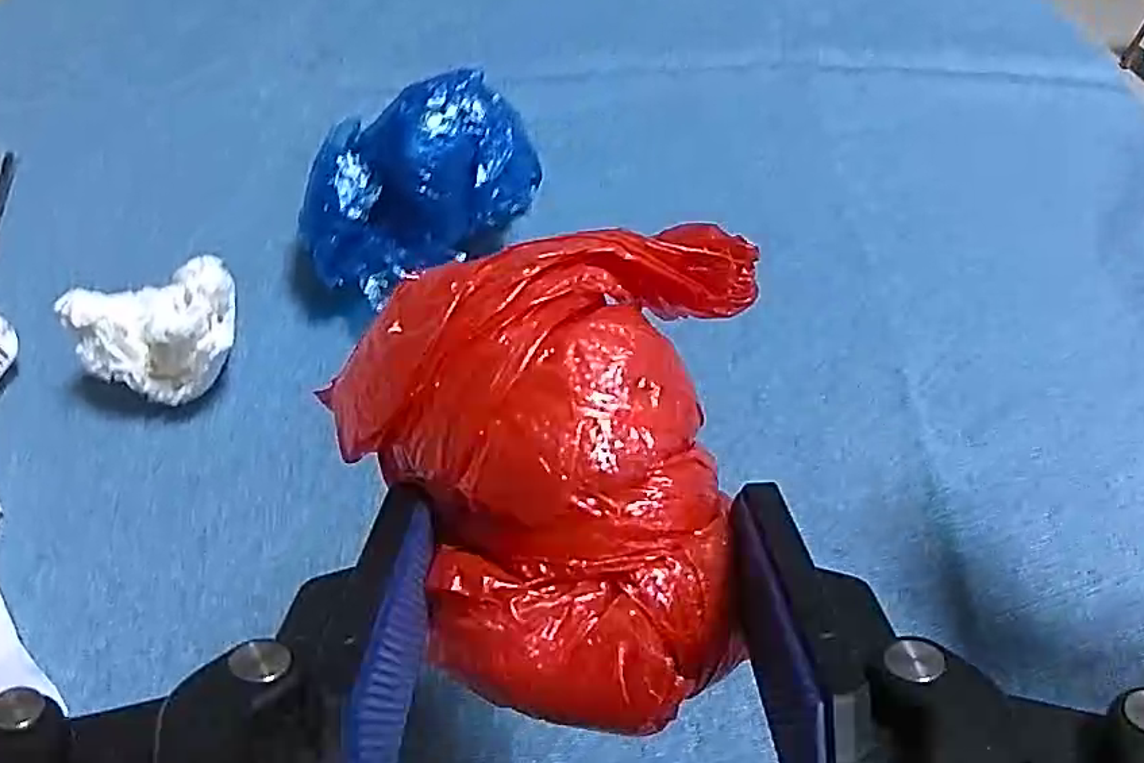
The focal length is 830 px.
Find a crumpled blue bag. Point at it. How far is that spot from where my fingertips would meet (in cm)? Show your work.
Where the fingertips would meet: pixel (574, 510), depth ~ 13.1 cm
Crumpled blue bag: pixel (423, 185), depth ~ 30.3 cm
Ahead = object depth - fingertip depth = 30.3 - 13.1 = 17.2 cm
Right of the fingertips ~ -5.6 cm
Down from the fingertips ~ -7.5 cm
Total distance = sqrt(ahead**2 + right**2 + down**2) = sqrt(17.2**2 + (-5.6)**2 + (-7.5)**2) = 19.6 cm
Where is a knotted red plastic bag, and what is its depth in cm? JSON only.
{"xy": [565, 449], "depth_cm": 10.6}
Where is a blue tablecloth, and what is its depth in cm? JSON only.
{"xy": [848, 205], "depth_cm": 36.1}
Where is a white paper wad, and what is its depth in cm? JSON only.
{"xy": [153, 330], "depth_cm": 27.6}
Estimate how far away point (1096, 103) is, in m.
0.42
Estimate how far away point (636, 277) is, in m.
0.12
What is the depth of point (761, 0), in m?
0.48
